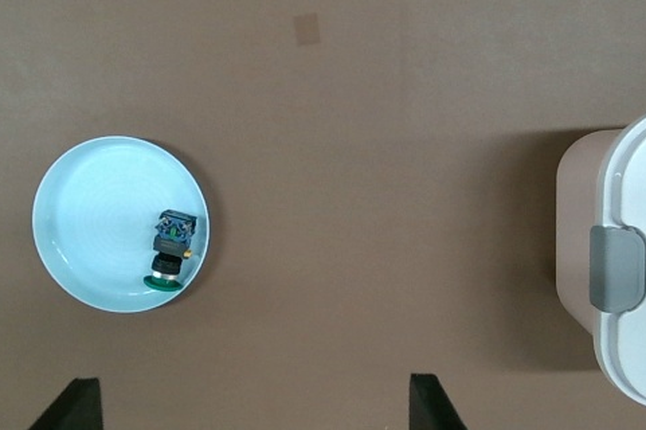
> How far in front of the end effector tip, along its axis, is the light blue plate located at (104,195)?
0.384 m
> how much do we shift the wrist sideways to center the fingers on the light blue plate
0.187 m to the left
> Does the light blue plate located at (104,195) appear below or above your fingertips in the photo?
above
